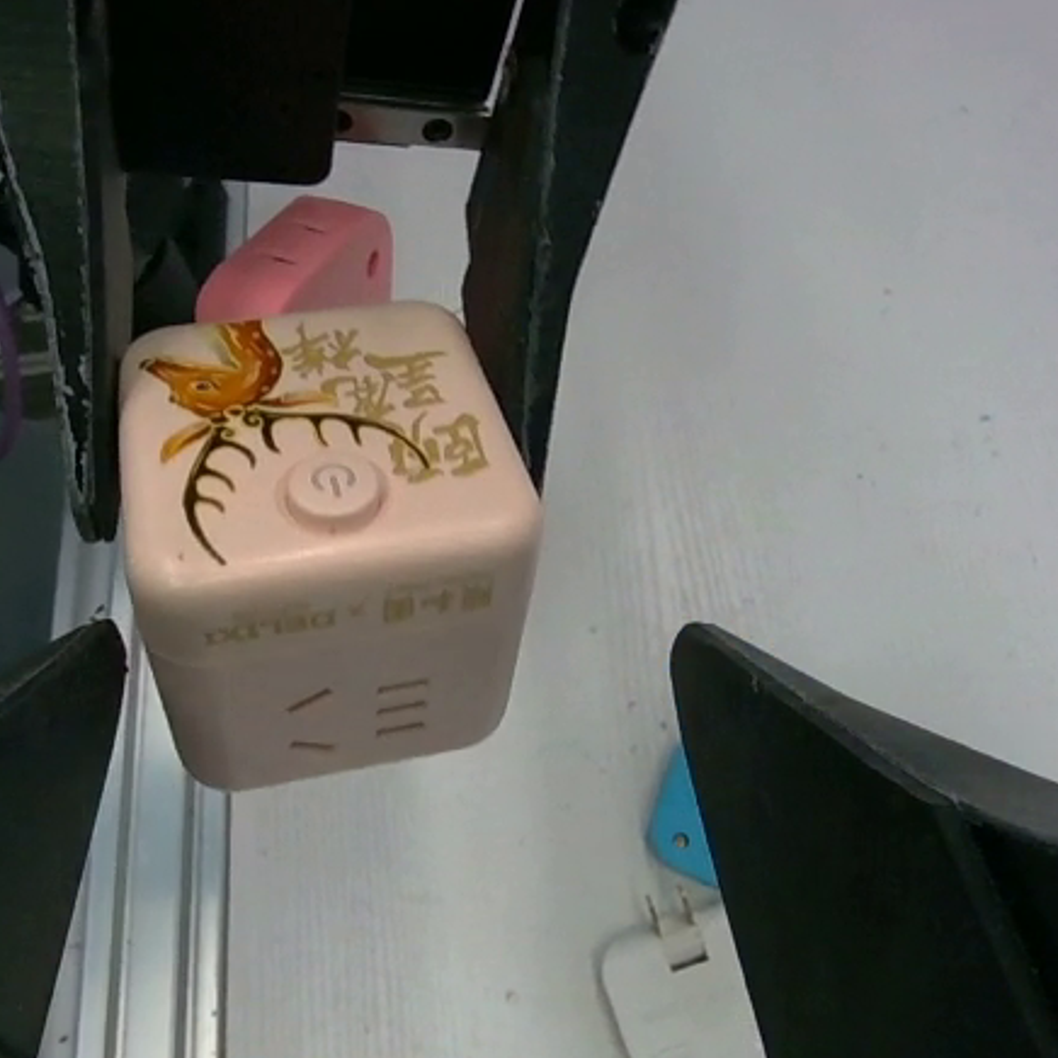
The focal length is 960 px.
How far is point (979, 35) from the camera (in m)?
0.510
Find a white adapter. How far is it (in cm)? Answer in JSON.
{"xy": [333, 515], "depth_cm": 12.2}
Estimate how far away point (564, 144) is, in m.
0.137
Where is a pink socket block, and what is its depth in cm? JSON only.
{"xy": [323, 256], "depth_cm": 17.8}
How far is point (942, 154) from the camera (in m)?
0.483
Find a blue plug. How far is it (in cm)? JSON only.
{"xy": [680, 843], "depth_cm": 36.8}
